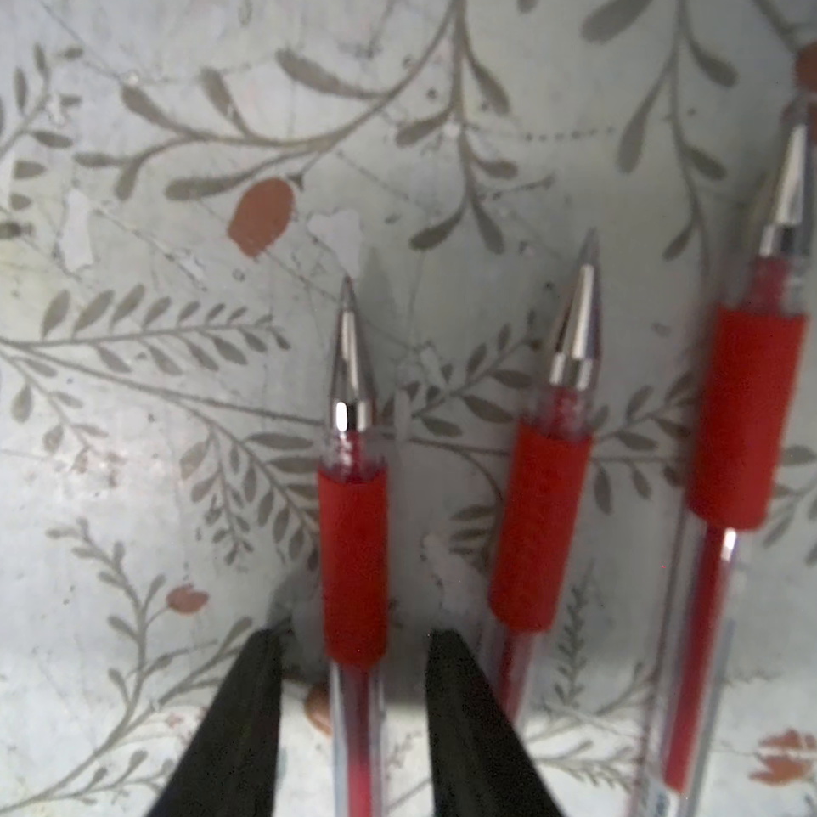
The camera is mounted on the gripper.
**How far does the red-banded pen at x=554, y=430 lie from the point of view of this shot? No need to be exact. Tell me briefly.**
It's about 0.08 meters away.

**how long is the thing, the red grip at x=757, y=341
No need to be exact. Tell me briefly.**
Best guess, 0.03 meters.

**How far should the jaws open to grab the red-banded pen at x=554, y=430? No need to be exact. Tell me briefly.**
Approximately 0.01 meters.

